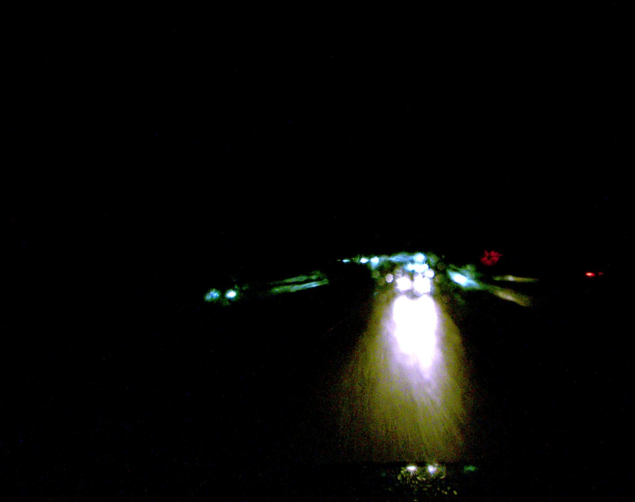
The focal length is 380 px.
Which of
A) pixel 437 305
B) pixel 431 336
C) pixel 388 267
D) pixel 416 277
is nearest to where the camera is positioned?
pixel 431 336

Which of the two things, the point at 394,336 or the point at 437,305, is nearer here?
the point at 394,336

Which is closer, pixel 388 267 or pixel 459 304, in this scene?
pixel 459 304

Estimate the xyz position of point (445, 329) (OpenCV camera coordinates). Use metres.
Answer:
(3.33, 2.04, 9.57)

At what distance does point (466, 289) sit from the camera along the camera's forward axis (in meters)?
20.9

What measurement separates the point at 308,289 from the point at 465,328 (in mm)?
15765

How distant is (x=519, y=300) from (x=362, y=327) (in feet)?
15.6

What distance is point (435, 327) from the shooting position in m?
9.82

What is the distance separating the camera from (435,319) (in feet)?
37.0

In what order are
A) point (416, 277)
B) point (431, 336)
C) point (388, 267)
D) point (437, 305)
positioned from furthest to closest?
point (388, 267)
point (416, 277)
point (437, 305)
point (431, 336)

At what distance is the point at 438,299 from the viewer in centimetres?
1694

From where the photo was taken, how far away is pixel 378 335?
900 cm

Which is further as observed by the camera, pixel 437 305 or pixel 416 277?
pixel 416 277

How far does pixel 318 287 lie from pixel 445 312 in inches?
513

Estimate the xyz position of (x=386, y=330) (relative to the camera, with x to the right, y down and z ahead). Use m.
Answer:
(1.79, 2.07, 9.66)

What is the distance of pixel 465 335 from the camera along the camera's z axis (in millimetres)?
8638

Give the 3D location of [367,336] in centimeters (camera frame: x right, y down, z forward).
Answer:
(123, 214, 933)

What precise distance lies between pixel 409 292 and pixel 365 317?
1029cm

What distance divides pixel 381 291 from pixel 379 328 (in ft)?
42.3

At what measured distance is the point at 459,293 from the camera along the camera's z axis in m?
19.3

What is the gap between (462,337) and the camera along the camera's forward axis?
845cm

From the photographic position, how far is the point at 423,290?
72.0ft

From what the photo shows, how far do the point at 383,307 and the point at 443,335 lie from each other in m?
6.34
